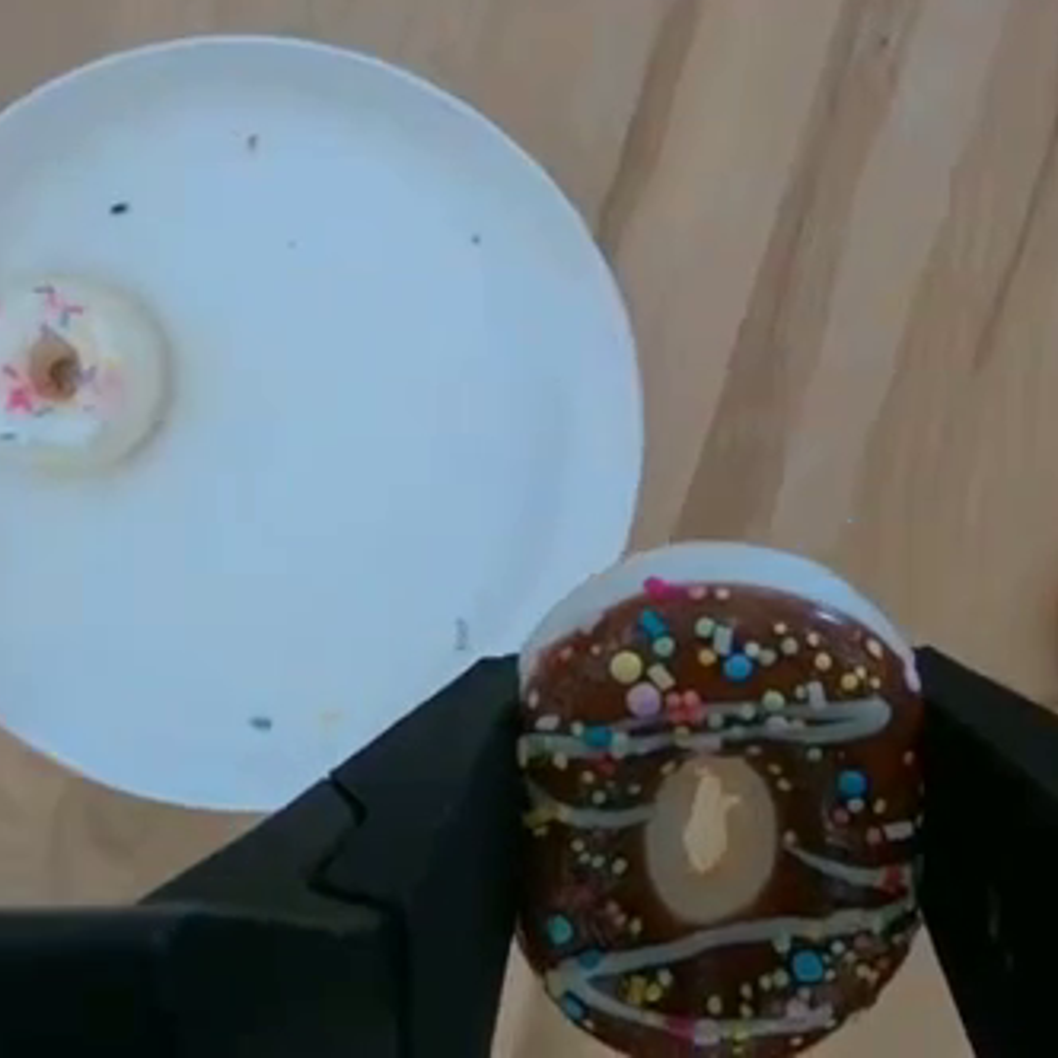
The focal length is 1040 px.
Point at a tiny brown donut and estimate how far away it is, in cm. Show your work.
Pixel: (724, 709)
Opposite edges: (527, 818), (919, 818)
Apparent size = 919 - 527 = 392 px
True size ~ 3.4 cm
Distance from the camera = focal length * true size / apparent size = 1040 * 3.4 / 392 = 9.0 cm
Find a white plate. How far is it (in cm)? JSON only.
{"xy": [199, 610], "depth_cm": 27.7}
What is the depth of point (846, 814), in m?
0.088
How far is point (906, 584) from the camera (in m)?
0.302
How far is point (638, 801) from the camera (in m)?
0.088
